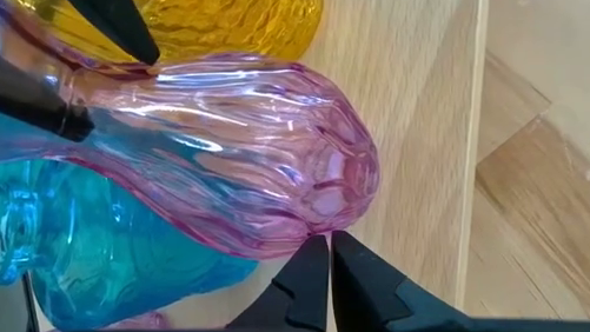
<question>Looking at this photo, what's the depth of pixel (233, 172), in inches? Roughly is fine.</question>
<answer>4 in</answer>
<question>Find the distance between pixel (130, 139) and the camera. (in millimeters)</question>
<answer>88 mm</answer>
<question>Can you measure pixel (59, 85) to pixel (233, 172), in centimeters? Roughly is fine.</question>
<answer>4 cm</answer>
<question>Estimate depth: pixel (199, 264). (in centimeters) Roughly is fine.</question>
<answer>14 cm</answer>
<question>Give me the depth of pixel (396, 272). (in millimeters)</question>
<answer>77 mm</answer>
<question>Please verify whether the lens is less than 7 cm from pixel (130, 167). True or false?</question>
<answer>false</answer>
